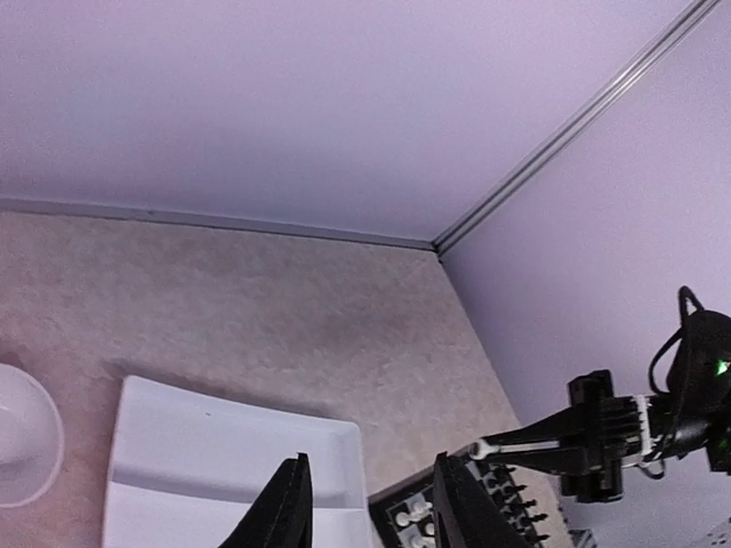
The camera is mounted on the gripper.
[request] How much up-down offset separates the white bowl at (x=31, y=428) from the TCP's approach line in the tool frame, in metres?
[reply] down: 0.138
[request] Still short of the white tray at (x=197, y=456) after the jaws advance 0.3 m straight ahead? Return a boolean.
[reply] False
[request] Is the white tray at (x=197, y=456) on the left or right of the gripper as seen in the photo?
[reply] left
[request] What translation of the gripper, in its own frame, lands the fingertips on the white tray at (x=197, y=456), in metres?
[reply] left: 0.169, then down: 0.228, then forward: 0.173
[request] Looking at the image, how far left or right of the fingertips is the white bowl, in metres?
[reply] left: 0.287
